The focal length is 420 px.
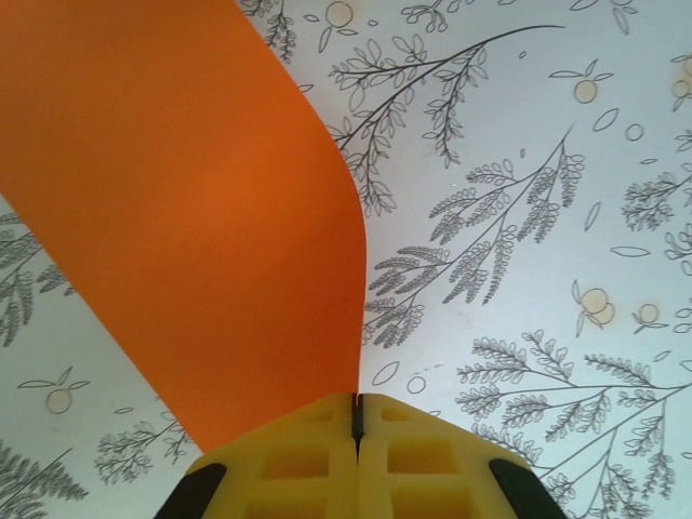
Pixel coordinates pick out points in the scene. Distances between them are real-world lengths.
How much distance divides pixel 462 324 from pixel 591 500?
79 mm

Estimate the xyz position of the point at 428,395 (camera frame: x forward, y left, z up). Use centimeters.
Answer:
(14.5, -2.7, -4.6)

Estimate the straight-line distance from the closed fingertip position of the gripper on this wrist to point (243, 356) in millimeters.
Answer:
57

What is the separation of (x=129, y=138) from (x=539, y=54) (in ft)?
0.465

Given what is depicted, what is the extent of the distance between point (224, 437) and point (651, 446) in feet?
0.491

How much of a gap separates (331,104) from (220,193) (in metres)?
0.048

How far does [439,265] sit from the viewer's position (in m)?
0.145

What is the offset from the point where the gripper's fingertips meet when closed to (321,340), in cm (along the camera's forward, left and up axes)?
(4.5, 1.1, 0.8)

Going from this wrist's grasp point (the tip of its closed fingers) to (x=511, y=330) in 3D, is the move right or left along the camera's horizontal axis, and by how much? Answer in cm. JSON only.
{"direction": "right", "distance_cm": 5.5}

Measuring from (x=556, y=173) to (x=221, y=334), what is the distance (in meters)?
0.127

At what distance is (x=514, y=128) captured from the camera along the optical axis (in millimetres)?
145

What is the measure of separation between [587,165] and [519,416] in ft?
0.299

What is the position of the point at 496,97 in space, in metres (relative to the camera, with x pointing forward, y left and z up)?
(0.145, -0.051, 0.056)

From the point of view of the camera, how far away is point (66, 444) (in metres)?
0.139

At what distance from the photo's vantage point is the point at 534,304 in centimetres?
14.6

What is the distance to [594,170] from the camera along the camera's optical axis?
14.7cm

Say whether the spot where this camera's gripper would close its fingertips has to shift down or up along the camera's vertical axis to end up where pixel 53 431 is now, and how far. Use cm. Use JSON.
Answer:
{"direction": "down", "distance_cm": 2.3}

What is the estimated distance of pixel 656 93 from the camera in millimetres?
148

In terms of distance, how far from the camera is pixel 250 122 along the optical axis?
0.451ft

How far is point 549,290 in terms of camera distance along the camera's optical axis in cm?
14.6

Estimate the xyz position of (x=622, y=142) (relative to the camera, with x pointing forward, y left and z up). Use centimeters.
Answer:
(14.7, -9.6, 4.2)

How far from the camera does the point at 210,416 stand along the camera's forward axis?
0.454ft
